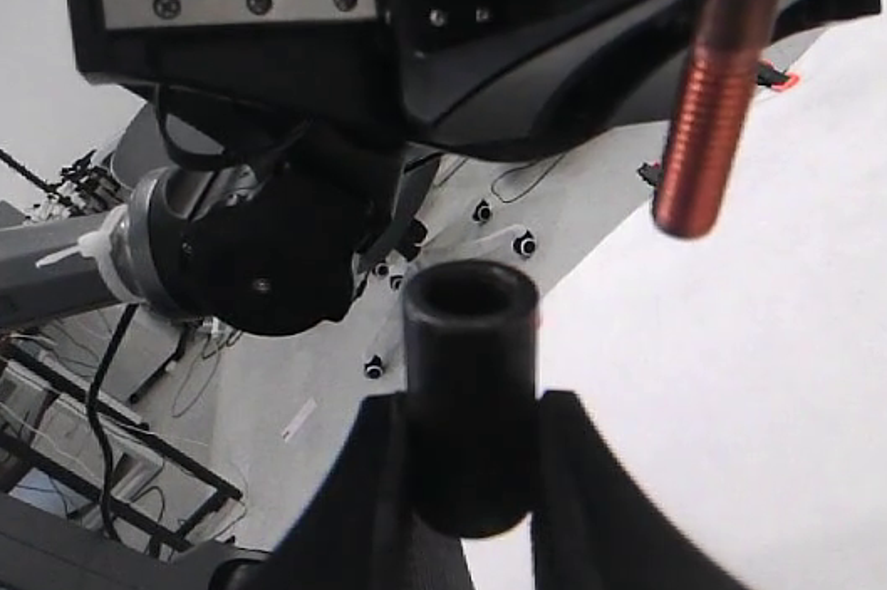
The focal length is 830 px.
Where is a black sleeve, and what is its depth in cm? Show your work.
Position in the image: (470, 386)
Edges: (471, 260), (471, 538)
Apparent size = 538 − 260 = 278 px
Physical size ≈ 3.5 cm
Depth = focal length × physical size / apparent size = 830 × 3.5 / 278 = 10.4 cm
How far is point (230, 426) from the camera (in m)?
3.01
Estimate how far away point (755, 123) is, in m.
0.66
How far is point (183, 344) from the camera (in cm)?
392.8
